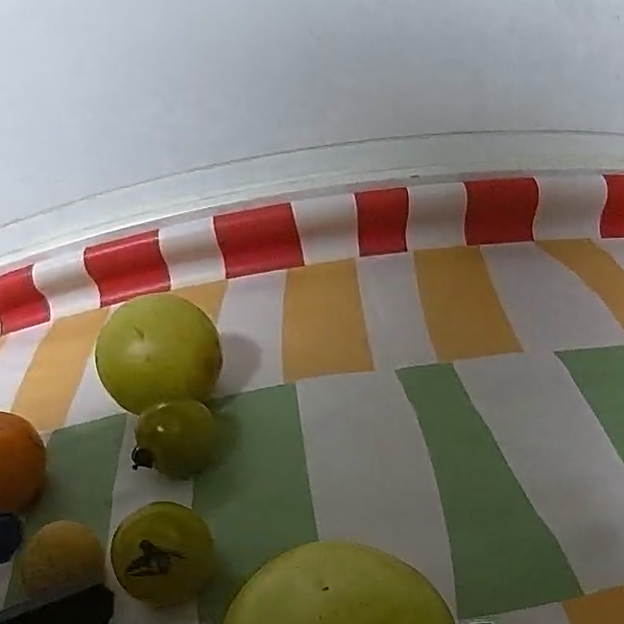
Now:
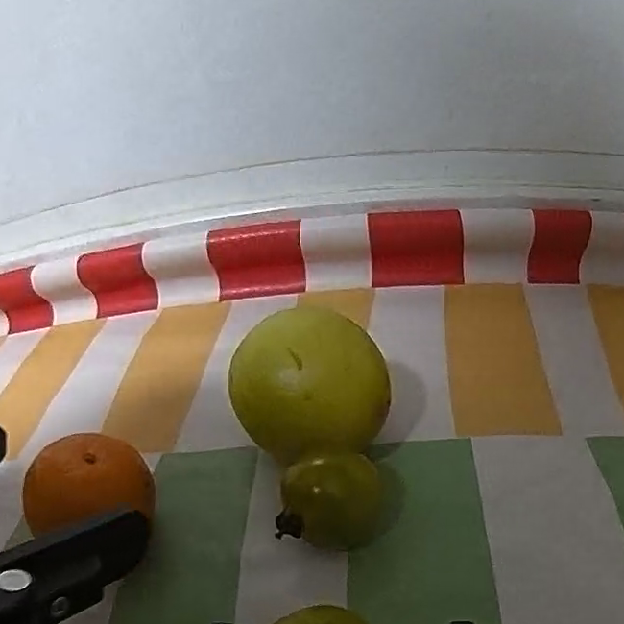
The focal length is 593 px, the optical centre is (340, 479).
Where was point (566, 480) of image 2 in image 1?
[374, 403]
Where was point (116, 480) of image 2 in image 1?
[12, 442]
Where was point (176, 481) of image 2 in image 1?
[64, 446]
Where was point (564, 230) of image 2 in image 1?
[385, 207]
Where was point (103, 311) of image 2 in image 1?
[5, 328]
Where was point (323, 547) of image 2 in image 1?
[173, 476]
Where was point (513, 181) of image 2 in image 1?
[342, 171]
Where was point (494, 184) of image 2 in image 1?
[326, 176]
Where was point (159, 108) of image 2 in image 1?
[38, 149]
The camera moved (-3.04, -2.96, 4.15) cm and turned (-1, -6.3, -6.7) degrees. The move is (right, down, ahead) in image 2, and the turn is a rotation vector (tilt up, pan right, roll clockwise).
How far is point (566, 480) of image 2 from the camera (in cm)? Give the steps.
Same point in image 1: (374, 403)
Lens distortion: too large to triangulate
Estimated depth ~ 17.7 cm
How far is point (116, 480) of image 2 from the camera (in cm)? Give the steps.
Same point in image 1: (12, 442)
Lens distortion: too large to triangulate
Estimated depth ~ 15.9 cm
